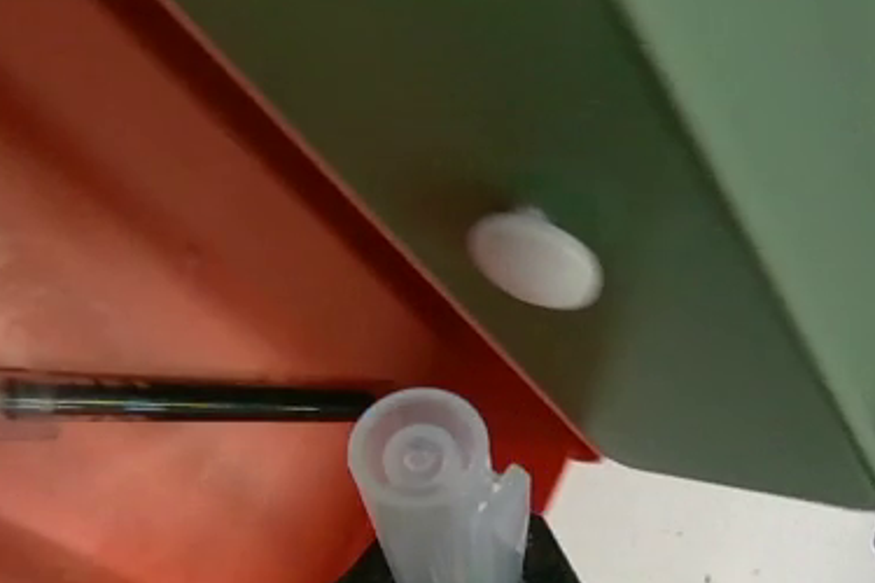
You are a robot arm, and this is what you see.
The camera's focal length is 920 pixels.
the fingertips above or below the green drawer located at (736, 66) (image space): Below.
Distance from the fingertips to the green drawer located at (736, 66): 3.1 in.
